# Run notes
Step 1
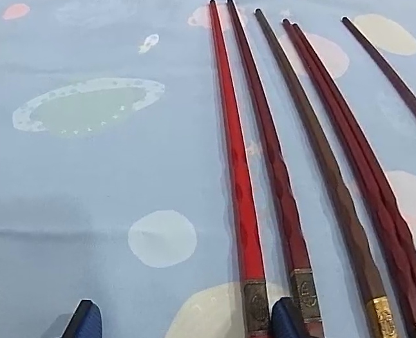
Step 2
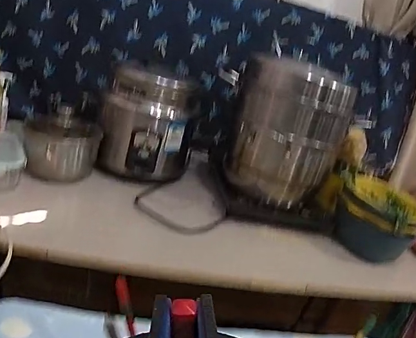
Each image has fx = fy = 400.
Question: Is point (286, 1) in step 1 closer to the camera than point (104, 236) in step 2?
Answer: Yes

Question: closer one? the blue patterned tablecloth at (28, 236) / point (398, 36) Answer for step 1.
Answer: The blue patterned tablecloth at (28, 236)

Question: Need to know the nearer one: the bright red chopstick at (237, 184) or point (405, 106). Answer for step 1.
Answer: The bright red chopstick at (237, 184)

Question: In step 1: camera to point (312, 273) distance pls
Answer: About 5.2 in

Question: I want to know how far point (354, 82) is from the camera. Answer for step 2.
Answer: About 46.9 in

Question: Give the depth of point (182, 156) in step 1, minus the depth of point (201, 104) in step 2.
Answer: -39.8 in

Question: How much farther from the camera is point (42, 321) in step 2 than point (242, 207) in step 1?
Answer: 13.9 in

